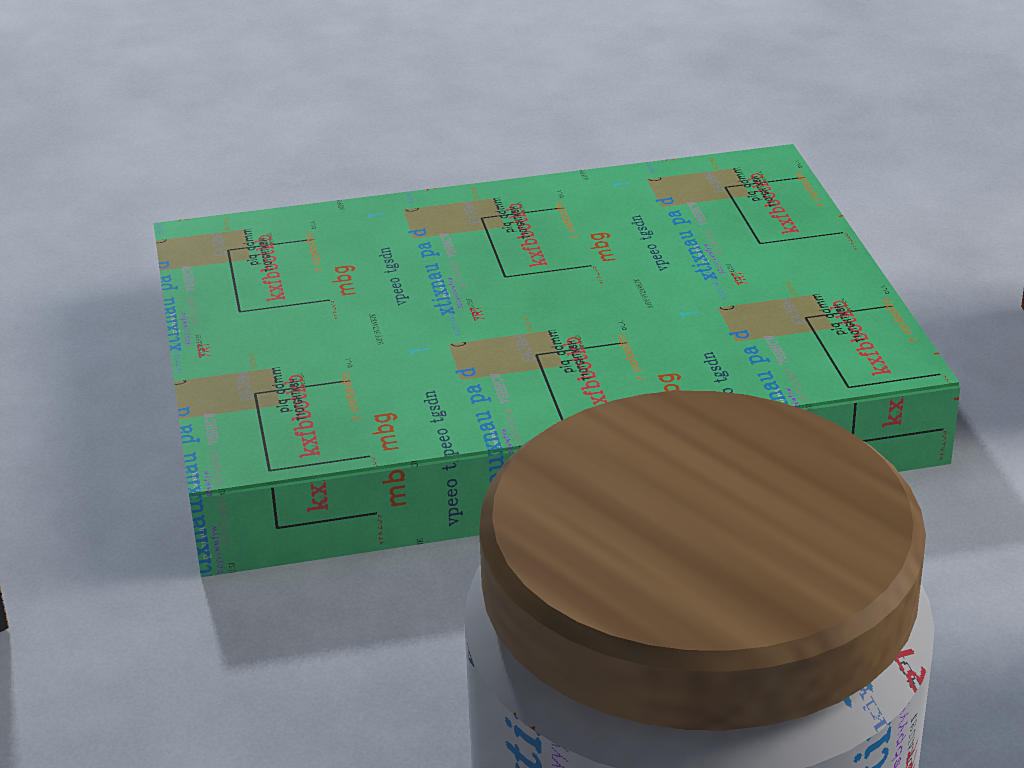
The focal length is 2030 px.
distant one of the book located at (x=508, y=334), the jar located at (x=698, y=594): The book
distant one of the spot at (x=936, y=326), the spot at (x=813, y=138): The spot at (x=813, y=138)
distant one of the spot at (x=374, y=437), the spot at (x=254, y=222): The spot at (x=254, y=222)
distant one of the spot at (x=529, y=370), the spot at (x=469, y=66): The spot at (x=469, y=66)
the jar located at (x=698, y=594) distance from the book located at (x=508, y=334): 23.5 cm
camera depth of the spot at (x=451, y=558): 48.2 cm
d(the spot at (x=254, y=222), the spot at (x=813, y=138)): 19.1 cm
